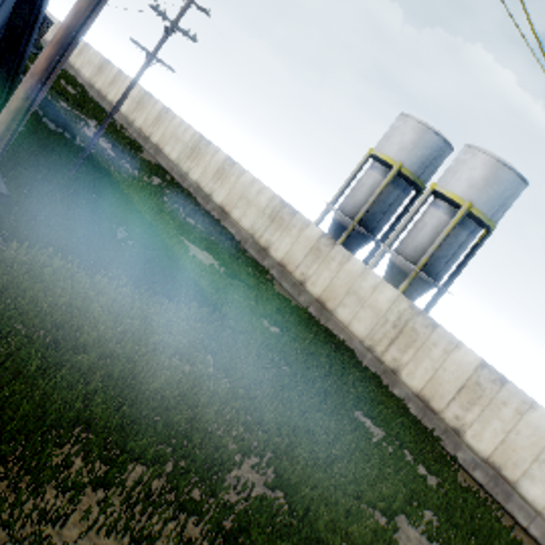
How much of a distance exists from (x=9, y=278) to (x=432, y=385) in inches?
792

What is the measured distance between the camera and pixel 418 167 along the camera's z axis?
41.5m

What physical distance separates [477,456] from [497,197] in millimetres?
16405

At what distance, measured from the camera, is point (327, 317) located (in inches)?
1298

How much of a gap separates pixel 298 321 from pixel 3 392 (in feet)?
68.6

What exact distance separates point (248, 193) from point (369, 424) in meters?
20.1

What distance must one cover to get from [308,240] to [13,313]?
81.8ft

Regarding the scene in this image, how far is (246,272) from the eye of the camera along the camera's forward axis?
99.8 feet

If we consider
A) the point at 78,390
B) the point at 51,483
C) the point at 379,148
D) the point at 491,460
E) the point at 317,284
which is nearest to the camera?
the point at 51,483

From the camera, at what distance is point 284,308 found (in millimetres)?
29063

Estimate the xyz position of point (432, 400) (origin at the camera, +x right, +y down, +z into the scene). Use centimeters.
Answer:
(640, 504, 2827)

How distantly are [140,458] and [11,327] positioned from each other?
3.19m

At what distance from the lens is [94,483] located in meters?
9.43

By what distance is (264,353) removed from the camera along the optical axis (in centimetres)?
2057

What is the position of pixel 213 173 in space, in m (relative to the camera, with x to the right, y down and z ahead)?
(-4.04, -6.81, 42.94)

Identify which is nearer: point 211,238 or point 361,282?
point 361,282

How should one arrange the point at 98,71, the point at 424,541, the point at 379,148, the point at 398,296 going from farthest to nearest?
the point at 98,71
the point at 379,148
the point at 398,296
the point at 424,541

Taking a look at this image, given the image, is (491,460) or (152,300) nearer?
(152,300)

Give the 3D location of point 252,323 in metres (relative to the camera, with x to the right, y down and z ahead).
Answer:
(-0.79, 1.65, 22.90)

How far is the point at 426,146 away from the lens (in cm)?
4120

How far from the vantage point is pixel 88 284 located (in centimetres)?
1456

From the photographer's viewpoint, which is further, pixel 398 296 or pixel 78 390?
pixel 398 296

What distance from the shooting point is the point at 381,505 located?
52.9ft
